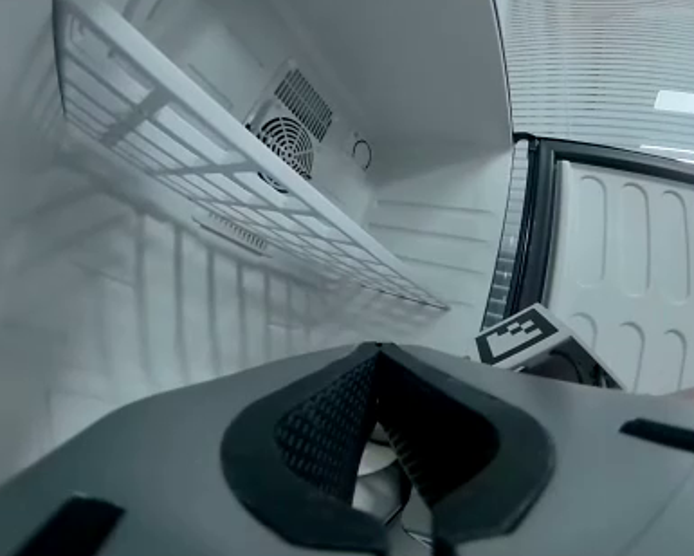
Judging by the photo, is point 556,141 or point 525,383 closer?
point 525,383

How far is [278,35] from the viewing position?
0.21 m

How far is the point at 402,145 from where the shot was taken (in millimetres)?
365

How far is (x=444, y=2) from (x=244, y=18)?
0.19 meters

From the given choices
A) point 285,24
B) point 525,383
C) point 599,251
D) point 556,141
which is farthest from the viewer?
point 556,141

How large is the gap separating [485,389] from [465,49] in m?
0.29

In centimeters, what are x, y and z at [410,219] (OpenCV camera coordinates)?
(8.9, -8.1, 37.0)

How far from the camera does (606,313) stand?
0.774 feet

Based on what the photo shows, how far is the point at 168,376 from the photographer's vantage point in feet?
0.79

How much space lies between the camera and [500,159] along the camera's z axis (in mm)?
315

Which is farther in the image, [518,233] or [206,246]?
[518,233]

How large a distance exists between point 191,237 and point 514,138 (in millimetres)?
420

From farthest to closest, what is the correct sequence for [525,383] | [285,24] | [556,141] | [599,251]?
[556,141], [599,251], [285,24], [525,383]

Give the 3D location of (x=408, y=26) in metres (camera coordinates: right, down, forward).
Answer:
(0.055, -0.234, 0.182)

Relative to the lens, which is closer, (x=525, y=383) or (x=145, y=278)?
(x=525, y=383)

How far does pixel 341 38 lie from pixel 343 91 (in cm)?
7.6

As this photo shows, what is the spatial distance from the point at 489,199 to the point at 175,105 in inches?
13.89

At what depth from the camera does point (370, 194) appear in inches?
15.95

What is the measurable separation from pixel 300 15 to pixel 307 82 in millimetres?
77

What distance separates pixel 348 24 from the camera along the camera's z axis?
0.20 metres

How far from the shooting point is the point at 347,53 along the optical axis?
234 mm

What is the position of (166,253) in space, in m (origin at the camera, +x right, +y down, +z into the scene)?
(-0.155, -0.014, 0.216)

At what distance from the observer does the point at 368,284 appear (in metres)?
0.35
